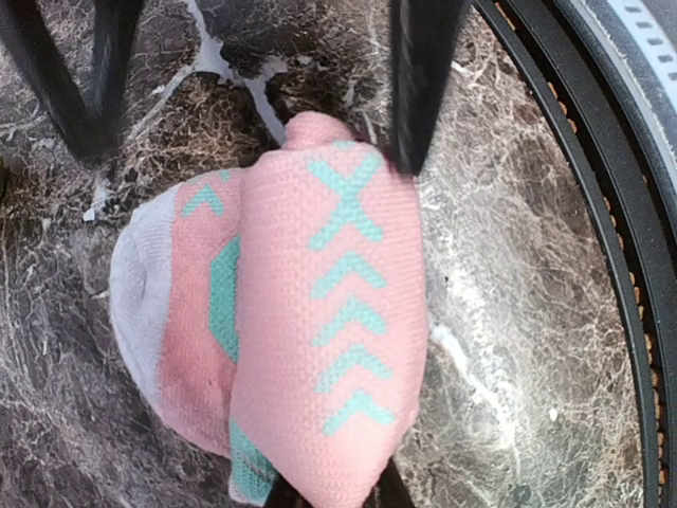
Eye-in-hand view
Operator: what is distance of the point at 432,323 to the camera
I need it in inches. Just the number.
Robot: 4.3
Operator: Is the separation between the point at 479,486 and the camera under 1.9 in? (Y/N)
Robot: N
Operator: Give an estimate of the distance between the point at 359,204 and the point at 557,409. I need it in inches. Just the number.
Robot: 4.3
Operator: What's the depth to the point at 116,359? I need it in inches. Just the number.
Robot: 4.3
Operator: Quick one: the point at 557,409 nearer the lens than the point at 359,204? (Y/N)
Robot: N
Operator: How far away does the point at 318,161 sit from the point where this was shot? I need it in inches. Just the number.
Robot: 2.4
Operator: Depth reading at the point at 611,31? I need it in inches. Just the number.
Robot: 4.6
